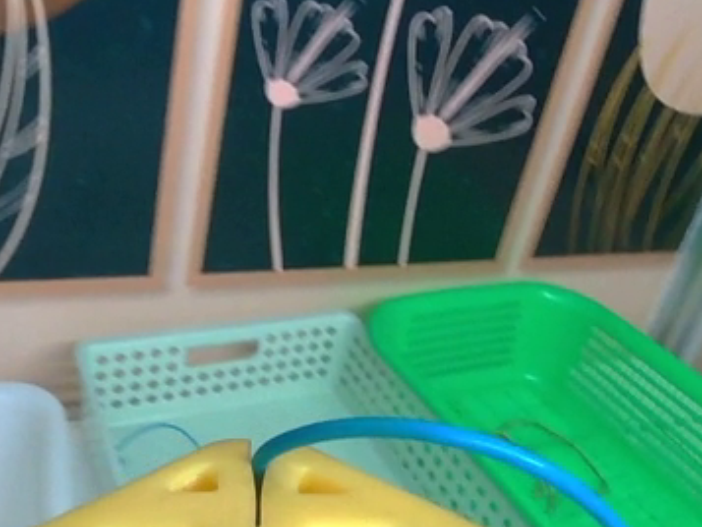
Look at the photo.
What's the as-the-crow-flies distance from the spot at (x=565, y=56) to the spot at (x=264, y=437)? Answer in meters.
Answer: 0.423 m.
Estimate the depth separation of the spot at (x=360, y=175) relative to the spot at (x=16, y=445). Answer in meters.
Answer: 0.184 m.
In this picture, how far from the camera is the spot at (x=569, y=113)? Answer in meters.
Answer: 0.741 m.
Checking: how far is the spot at (x=16, y=445) from the spot at (x=46, y=2)? Answer in meters.
Answer: 0.293 m.
What is the depth value of the spot at (x=565, y=56)? Answer in meters.
Answer: 0.703 m.
